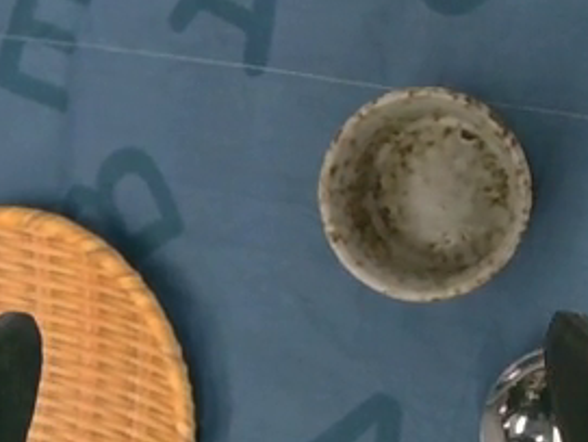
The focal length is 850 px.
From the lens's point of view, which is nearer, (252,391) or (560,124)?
(560,124)

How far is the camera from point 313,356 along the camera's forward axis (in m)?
0.341

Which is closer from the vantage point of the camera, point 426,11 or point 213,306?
point 426,11

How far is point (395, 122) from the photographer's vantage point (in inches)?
11.76

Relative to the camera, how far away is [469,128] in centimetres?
30.1

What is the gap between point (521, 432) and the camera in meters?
0.309

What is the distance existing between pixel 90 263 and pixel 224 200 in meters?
0.065

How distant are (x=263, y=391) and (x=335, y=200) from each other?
3.72 inches

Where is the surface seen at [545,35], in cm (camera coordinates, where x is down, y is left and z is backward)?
(-6.7, -9.1, -30.5)

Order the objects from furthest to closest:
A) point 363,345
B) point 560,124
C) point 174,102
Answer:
point 174,102, point 363,345, point 560,124

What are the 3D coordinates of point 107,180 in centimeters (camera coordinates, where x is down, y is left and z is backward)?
(-1.7, 8.1, -37.1)

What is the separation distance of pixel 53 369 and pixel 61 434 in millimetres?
30

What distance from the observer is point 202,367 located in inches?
14.10

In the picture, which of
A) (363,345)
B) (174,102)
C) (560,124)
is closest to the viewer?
(560,124)

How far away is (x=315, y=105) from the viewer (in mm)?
337

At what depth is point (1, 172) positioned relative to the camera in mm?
390

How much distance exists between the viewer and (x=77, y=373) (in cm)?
38.0

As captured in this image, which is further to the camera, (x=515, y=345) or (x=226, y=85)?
(x=226, y=85)

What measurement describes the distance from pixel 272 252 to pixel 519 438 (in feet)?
0.390

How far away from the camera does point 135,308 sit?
35.7 centimetres

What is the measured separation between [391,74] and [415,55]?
1.2cm

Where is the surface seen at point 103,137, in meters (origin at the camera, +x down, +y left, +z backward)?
(-0.036, 0.083, -0.371)

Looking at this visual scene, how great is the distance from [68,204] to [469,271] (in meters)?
0.184
